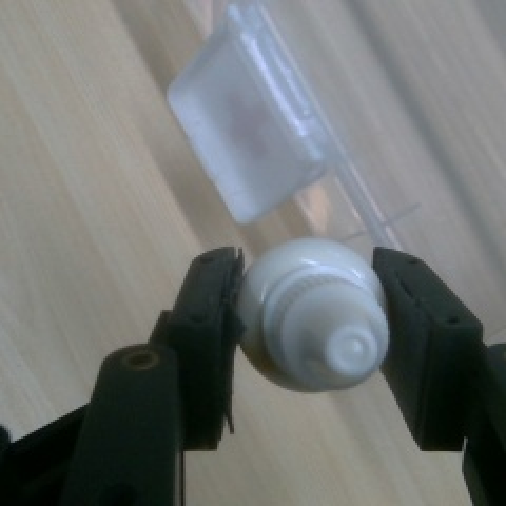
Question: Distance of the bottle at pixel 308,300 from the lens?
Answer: 3 in

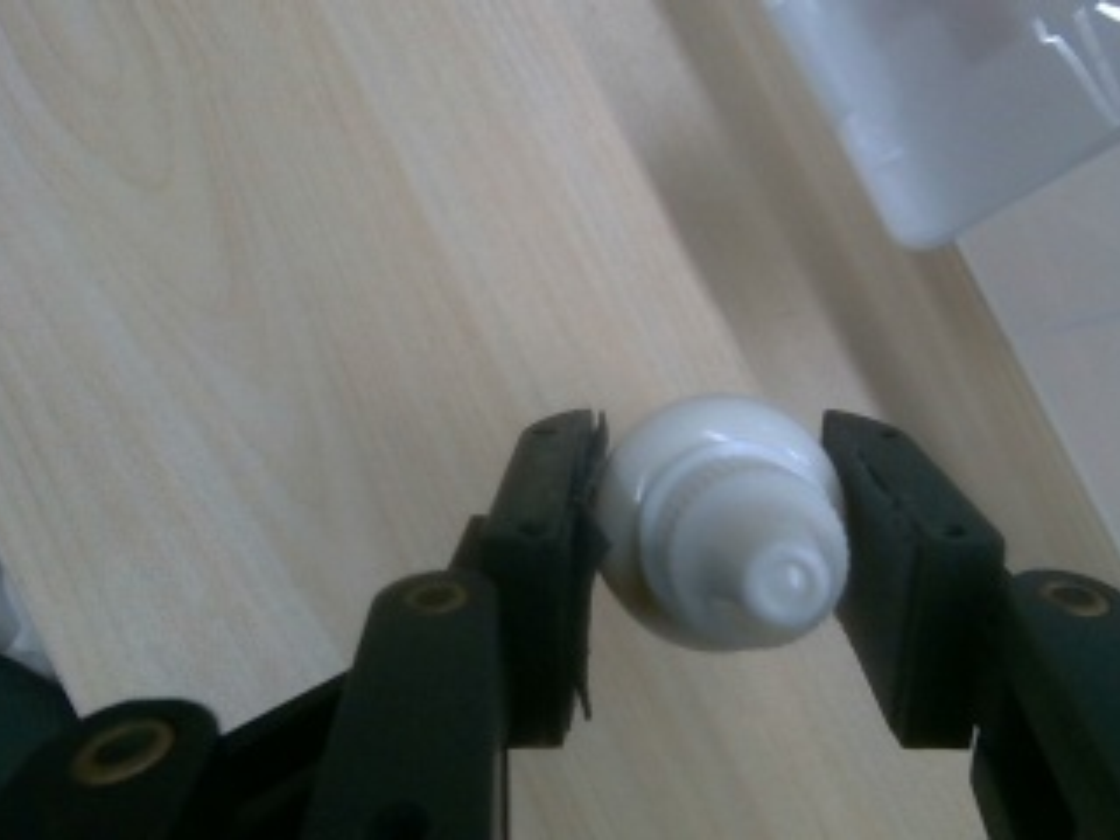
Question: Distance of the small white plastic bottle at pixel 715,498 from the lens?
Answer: 3 in

